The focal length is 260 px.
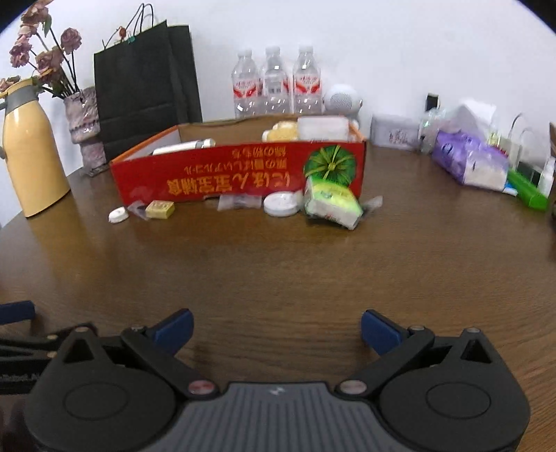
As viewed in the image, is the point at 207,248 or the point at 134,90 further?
the point at 134,90

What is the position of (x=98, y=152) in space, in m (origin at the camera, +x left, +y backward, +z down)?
(0.498, -0.548, -0.269)

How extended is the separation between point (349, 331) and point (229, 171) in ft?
0.704

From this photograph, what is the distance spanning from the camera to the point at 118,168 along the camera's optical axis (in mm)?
280

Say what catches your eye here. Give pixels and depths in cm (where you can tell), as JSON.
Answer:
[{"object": "yellow thermos jug", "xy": [30, 150]}, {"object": "white disc", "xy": [282, 204], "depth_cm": 27.0}, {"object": "purple tissue pack", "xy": [469, 160], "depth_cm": 30.4}, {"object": "white round cap", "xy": [118, 215], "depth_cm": 28.8}, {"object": "small yellow block", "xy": [160, 209], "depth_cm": 28.0}, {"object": "red cardboard box", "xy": [222, 179], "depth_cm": 28.8}]

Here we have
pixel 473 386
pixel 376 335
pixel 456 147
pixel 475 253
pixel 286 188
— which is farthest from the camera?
pixel 456 147

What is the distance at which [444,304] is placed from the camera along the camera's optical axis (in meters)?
0.161

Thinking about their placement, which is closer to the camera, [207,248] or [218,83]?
[207,248]

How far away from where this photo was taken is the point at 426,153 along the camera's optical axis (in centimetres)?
46.8

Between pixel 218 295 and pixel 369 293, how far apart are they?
11.0 cm

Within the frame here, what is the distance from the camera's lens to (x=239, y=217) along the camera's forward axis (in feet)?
0.898

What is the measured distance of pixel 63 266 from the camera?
8.80 inches

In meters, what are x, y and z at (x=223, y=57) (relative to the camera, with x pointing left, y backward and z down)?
(0.131, -0.475, -0.455)

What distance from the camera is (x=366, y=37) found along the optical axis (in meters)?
0.408

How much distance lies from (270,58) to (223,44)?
12.7 centimetres

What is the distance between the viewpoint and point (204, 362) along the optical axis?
141 millimetres

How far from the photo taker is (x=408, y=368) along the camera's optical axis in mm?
68

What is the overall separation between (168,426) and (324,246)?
0.199m
